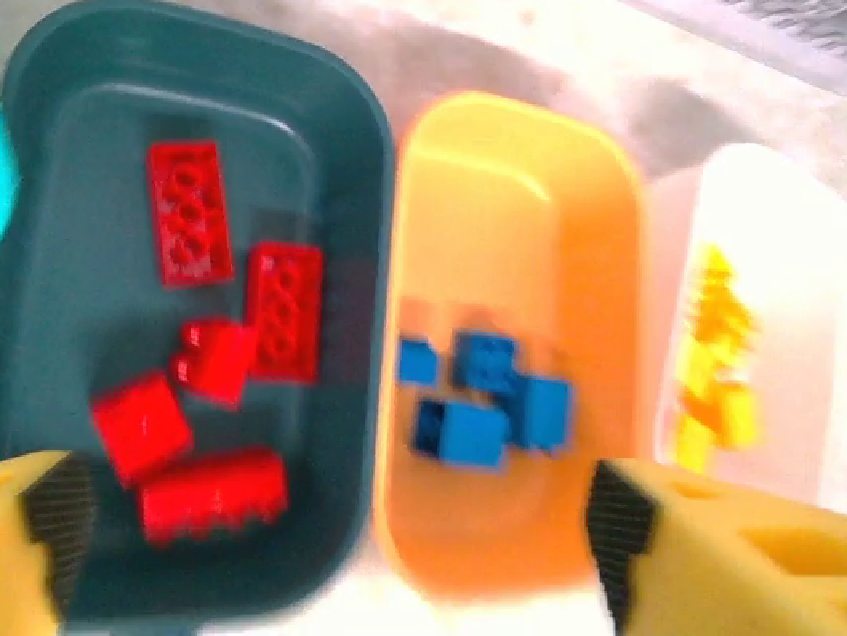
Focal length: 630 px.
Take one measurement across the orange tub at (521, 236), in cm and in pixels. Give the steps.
Physical size ~ 24.2 cm
Opposite edges: (498, 594), (531, 105)
Apparent size = sqrt((531 - 498)**2 + (594 - 105)**2) = 490 px
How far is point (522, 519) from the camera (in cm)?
36.6
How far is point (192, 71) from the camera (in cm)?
30.0
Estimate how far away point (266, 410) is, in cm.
31.8
